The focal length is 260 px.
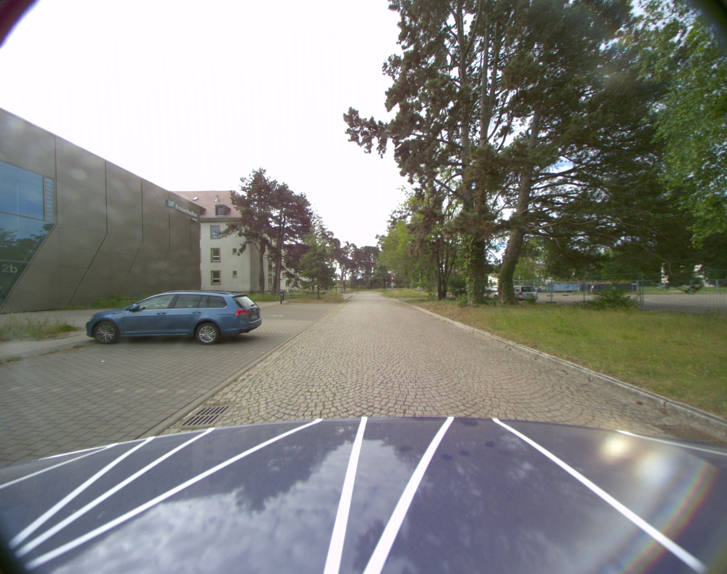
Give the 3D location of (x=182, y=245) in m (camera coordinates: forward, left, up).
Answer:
(24.23, 17.35, 4.24)

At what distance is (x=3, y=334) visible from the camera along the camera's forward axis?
23.1 feet

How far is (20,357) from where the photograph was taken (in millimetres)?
6012

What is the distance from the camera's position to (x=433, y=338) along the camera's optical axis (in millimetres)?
8295

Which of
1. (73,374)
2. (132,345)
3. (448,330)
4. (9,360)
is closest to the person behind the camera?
(73,374)

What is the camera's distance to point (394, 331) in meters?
9.52

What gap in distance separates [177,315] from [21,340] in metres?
4.73

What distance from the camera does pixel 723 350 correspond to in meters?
5.55

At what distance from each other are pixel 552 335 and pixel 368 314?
31.2 ft

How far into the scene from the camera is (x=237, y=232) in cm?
3859

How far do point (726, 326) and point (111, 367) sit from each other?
14.6 metres

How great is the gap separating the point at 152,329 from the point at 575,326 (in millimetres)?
11380

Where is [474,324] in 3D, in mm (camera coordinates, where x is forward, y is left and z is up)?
(9785, -4199, -1325)

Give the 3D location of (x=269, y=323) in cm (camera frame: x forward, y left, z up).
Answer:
(1201, 449, -159)

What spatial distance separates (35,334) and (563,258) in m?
27.8

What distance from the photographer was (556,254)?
18863 mm

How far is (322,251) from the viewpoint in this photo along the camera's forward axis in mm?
28099

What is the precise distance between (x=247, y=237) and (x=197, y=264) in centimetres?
671

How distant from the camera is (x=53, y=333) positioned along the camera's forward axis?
8.10 m

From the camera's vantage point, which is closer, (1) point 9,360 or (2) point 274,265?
(1) point 9,360

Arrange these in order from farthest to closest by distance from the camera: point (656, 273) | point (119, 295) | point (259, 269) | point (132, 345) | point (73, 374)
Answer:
point (259, 269), point (119, 295), point (656, 273), point (132, 345), point (73, 374)

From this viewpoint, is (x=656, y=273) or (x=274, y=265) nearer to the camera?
(x=656, y=273)

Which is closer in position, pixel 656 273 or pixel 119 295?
pixel 656 273
